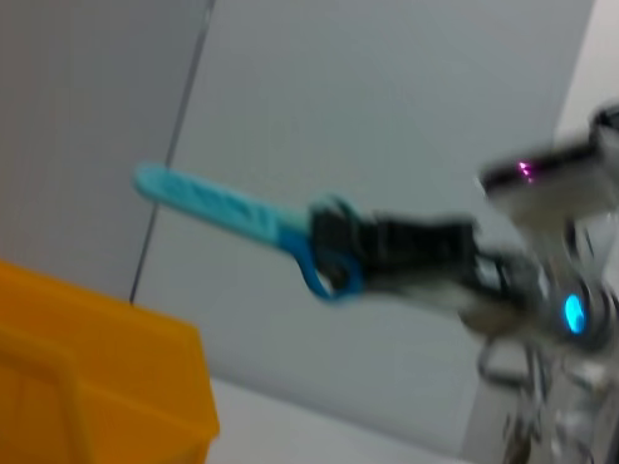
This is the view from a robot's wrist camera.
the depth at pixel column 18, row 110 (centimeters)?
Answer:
60.0 centimeters
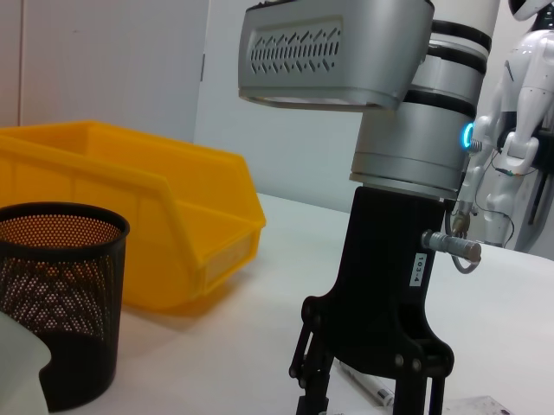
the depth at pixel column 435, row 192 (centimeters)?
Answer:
23.6 centimeters
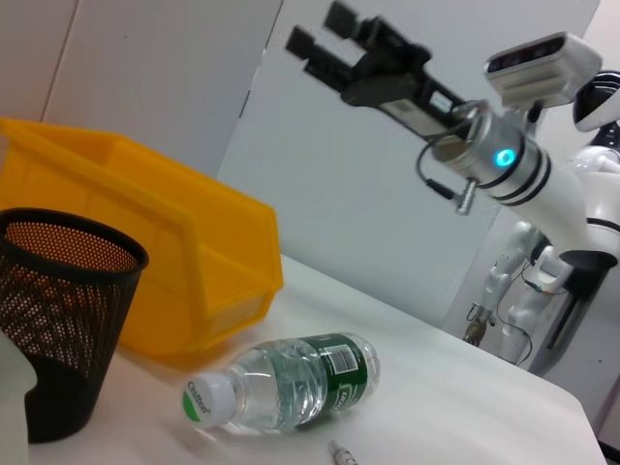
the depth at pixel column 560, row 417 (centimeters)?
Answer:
67.5 centimeters
